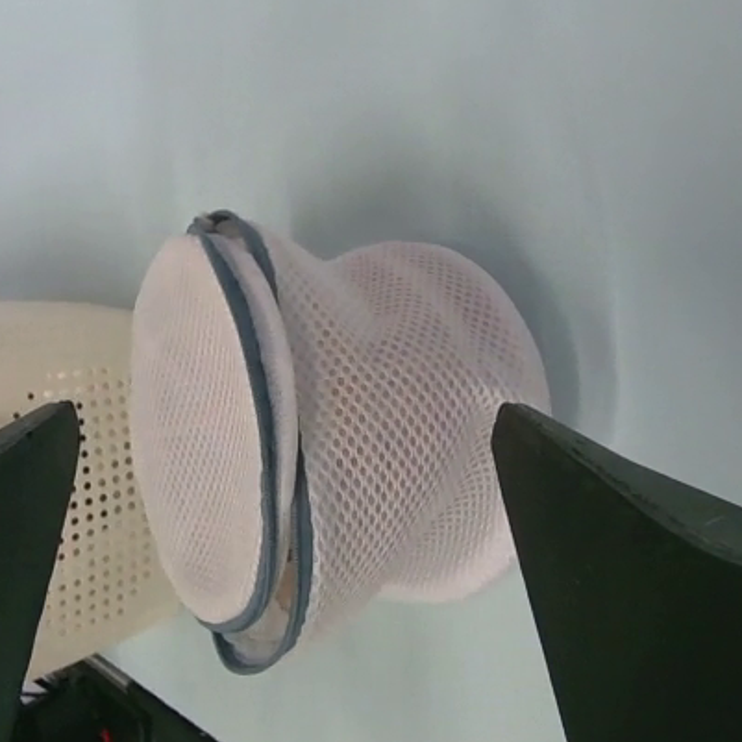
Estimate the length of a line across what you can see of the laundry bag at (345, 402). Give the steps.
Physical span ≈ 18.3 cm
Endpoints: (139, 477), (531, 336)
Span in pixels = √((531 - 139)² + (477 - 336)²) = 417 px
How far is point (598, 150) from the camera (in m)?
0.27
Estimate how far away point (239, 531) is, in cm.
25.3
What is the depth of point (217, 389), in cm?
26.2
